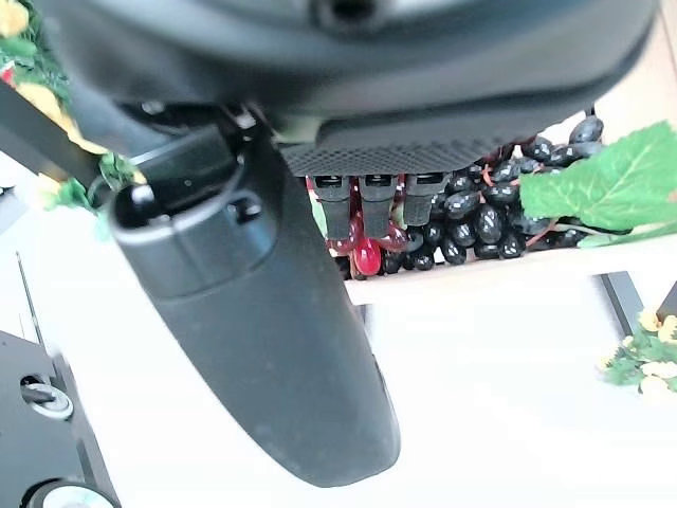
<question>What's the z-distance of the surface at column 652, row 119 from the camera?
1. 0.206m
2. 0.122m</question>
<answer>1</answer>
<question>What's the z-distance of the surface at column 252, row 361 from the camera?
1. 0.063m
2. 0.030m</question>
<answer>1</answer>
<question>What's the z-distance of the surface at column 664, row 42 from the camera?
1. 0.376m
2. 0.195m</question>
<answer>2</answer>
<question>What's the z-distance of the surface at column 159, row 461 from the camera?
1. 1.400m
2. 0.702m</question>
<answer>2</answer>
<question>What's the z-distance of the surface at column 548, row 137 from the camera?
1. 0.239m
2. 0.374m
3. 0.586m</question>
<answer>1</answer>
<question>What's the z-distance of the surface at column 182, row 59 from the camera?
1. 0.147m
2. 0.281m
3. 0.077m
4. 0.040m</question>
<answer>4</answer>
